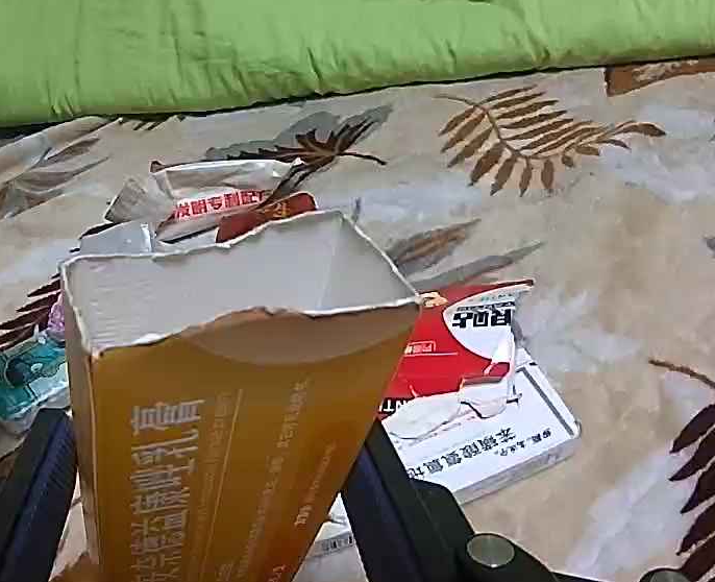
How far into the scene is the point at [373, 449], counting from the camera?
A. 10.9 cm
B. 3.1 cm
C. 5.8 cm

A. 10.9 cm

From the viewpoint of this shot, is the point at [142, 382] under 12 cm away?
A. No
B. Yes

B. Yes

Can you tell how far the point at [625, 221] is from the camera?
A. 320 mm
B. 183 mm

A. 320 mm

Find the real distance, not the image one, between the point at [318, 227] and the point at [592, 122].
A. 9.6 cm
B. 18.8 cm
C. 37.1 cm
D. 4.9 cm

C. 37.1 cm

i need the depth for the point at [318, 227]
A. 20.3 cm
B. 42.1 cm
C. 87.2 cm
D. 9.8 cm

D. 9.8 cm

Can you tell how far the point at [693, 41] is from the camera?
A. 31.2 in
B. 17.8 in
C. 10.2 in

B. 17.8 in

